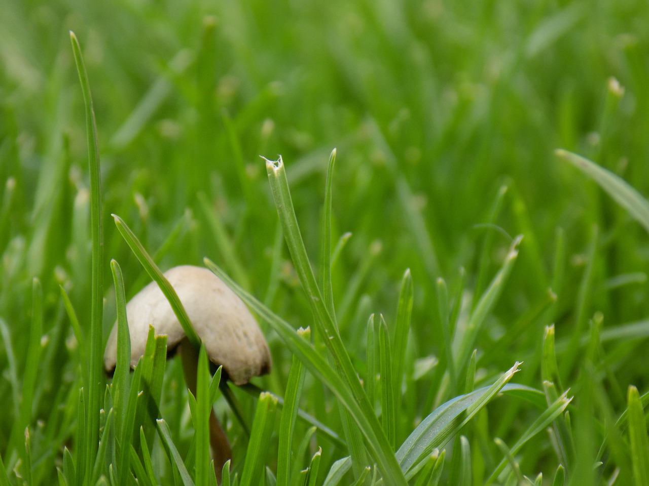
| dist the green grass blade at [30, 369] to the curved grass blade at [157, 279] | 3.0 centimetres. |
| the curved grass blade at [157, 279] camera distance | 12.7 centimetres. |
